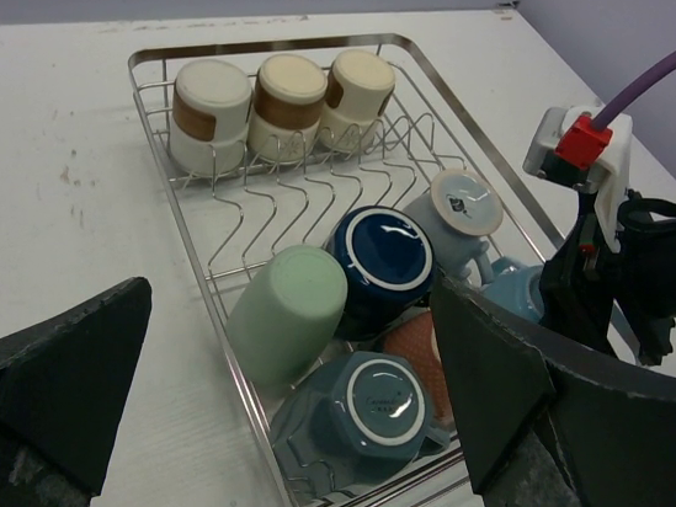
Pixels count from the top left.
Reading across the image the way English is read, which one comes earlier, the sage green cup at <283, 320> or the light blue cup at <514, 289>?
=> the sage green cup
If someone looks at a mirrored copy of this photo, which side, left or right, should they search for the light blue cup at <514, 289>?
=> left
